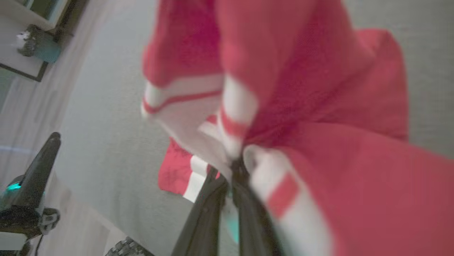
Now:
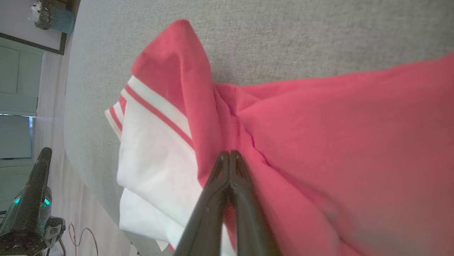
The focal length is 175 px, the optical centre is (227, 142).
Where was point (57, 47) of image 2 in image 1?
[35, 74]
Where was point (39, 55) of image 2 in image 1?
[8, 80]
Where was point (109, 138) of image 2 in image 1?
[126, 132]
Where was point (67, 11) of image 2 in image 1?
[54, 42]
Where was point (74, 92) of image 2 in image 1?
[83, 103]
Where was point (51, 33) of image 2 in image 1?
[32, 60]
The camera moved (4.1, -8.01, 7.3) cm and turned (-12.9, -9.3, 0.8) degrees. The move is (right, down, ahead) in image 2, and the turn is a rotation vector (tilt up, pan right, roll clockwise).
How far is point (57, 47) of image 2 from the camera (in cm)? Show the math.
In image 1: (35, 74)
Lens distortion: too large to triangulate
Depth by eye ≈ 148.4 cm
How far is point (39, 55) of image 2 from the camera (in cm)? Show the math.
In image 1: (8, 80)
Lens distortion: too large to triangulate
Depth by eye ≈ 196.2 cm
